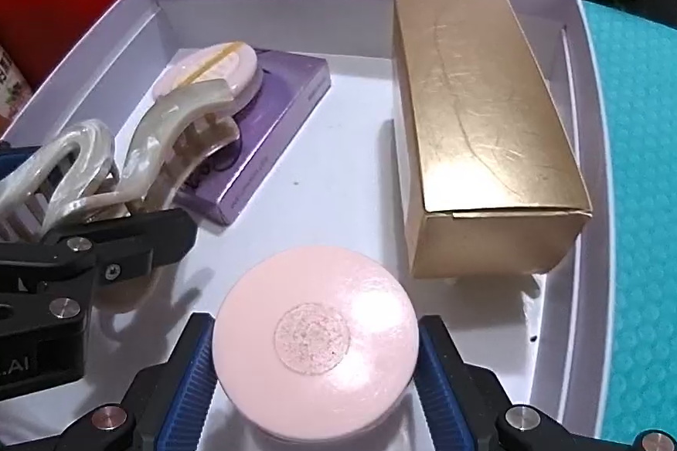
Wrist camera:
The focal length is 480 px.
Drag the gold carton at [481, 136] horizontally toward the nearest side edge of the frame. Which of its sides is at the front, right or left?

right

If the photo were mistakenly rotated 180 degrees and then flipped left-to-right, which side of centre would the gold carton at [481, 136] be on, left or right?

right

